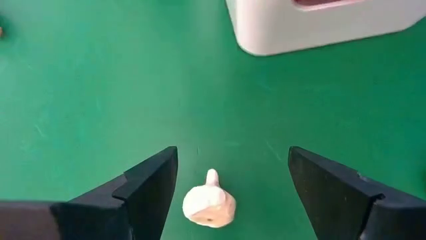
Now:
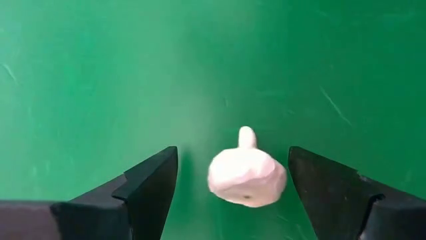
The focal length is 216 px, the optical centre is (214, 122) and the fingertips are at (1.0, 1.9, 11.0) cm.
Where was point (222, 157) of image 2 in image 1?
[192, 191]
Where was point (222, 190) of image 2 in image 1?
[192, 215]
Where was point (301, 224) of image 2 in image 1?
out of view
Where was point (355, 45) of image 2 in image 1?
[289, 110]
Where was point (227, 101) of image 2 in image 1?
[199, 150]
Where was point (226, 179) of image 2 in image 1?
[194, 207]
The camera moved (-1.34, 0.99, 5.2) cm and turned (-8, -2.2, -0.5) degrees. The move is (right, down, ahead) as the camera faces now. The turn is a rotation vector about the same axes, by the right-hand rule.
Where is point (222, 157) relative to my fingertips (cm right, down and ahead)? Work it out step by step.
Match in image 1: (192, 191)
Lens distortion: small
With the camera's turn undone = (192, 191) rotated by (8, 2.2, 0.5) degrees = (201, 159)
Shift in x = 201 − 222 = -21 px
Pixels from centre = 201 − 214 = -13 px
Depth = (focal length × move right − pixels from centre × move ahead) ÷ shift = (216 × (-1.34) − (-13) × 5.2) ÷ (-21) = (-289.44 − (-67.6)) ÷ (-21) = -221.84 ÷ (-21) = 10.6 cm
Right of the camera = (x − centre x) × depth ÷ focal length = (222 − 214) × 10.6 ÷ 216 = 0.4 cm
Down from the camera = (y − centre y) × depth ÷ focal length = (157 − 122) × 10.6 ÷ 216 = 1.7 cm
From the fingertips = (right, down, depth) − fingertips = (0.4, 1.7, 10.6) − (1.0, 1.9, 11.0) = (-0.6, -0.2, -0.4) cm
Between the fingers? yes
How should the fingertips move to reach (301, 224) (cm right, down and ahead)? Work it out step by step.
Match in image 1: out of view, so can't triangulate
Estimated depth ≈ 11.1 cm
Right of the camera = (x − centre x) × depth ÷ focal length = (301 − 214) × 11.1 ÷ 216 = 4.5 cm
Down from the camera = (y − centre y) × depth ÷ focal length = (224 − 122) × 11.1 ÷ 216 = 5.2 cm
From the fingertips = (right, down, depth) − fingertips = (4.5, 5.2, 11.1) − (1.0, 1.9, 11.0) = (3.5, 3.3, 0.1) cm
Between the fingers? no
